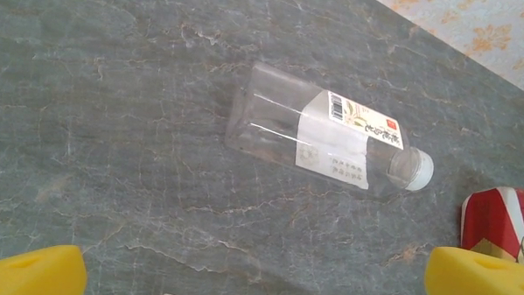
sideways offset the white-capped bottle @ (290, 122) vs gripper
(in metres) Return JSON. Use signs: + is right.
Answer:
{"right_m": 0.028}
Where's the white bottle cap @ (424, 172) relative to the claw, left or right? Return JSON.
Answer:
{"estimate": "right"}
What's the z-distance of the white-capped bottle @ (290, 122) from the camera? (in metres) Return JSON.
Answer:
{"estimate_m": 0.268}
How far is the white bottle cap @ (424, 172) from me, looking through this camera? (in metres) Return JSON.
Answer:
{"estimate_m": 0.314}
